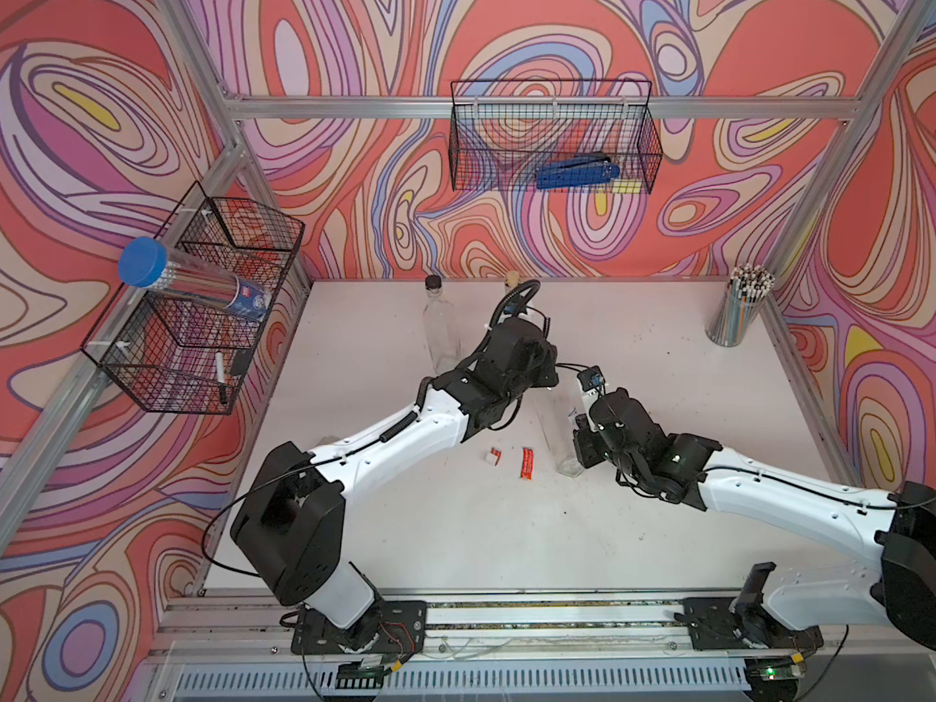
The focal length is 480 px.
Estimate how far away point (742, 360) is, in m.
1.09
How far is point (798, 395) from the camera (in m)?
1.04
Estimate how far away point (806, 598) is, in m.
0.57
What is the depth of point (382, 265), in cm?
123.0
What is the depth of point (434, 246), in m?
1.19
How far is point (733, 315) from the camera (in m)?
1.03
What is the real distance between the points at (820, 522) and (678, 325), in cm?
69.7
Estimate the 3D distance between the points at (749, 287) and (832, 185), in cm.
30.2
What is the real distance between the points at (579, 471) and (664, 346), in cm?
38.5
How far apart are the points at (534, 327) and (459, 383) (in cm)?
13.2
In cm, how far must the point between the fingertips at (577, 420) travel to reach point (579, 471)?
11.2
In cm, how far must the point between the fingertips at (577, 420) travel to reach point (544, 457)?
13.7
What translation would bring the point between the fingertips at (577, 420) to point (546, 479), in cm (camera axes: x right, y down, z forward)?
-5.1, 12.2, 6.6
